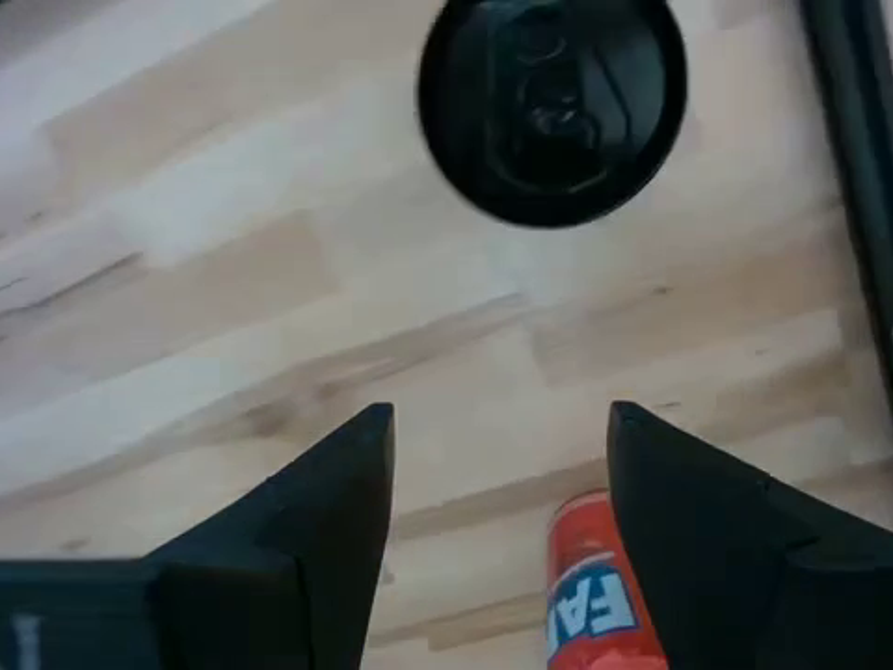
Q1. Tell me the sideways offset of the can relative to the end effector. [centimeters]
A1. 4.9cm to the right, more or less.

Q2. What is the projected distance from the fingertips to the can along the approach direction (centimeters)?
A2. 8.7cm from the fingertips.

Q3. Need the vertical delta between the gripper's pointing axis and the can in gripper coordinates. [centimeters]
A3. Looks like 13.6cm down.

